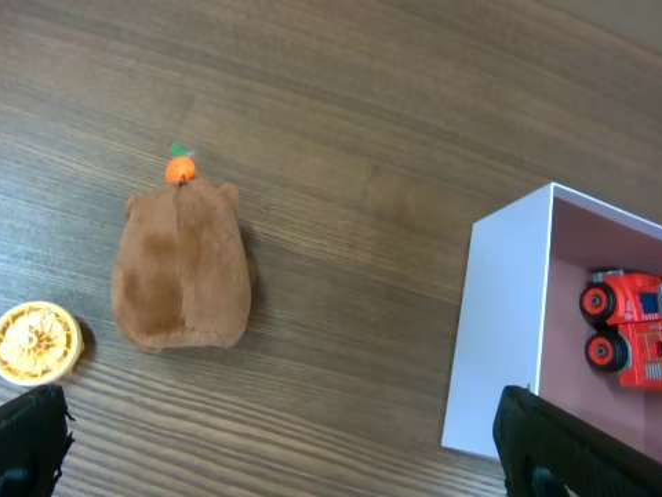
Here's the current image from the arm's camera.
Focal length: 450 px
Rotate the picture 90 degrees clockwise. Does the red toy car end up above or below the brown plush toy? Below.
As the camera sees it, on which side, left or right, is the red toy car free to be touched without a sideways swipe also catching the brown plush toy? Right.
